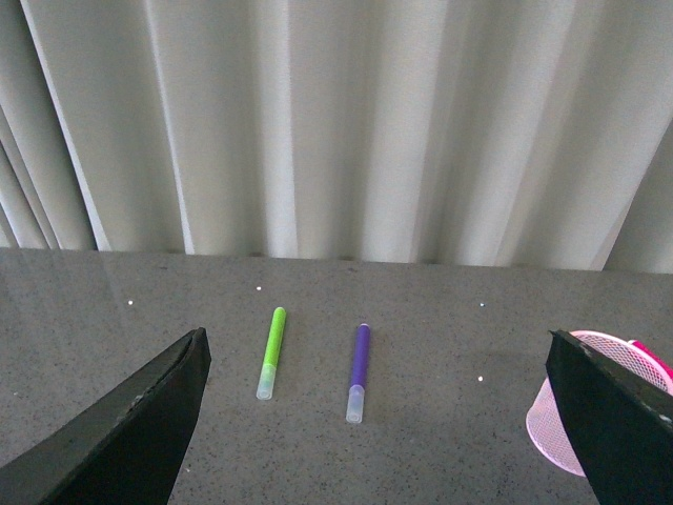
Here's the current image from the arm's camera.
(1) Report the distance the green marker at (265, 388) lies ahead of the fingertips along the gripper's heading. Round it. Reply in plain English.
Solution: The along-axis distance from the fingertips to the green marker at (265, 388) works out to 23 cm.
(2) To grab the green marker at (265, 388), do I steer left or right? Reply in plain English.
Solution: To reach the green marker at (265, 388), the hand has to go left.
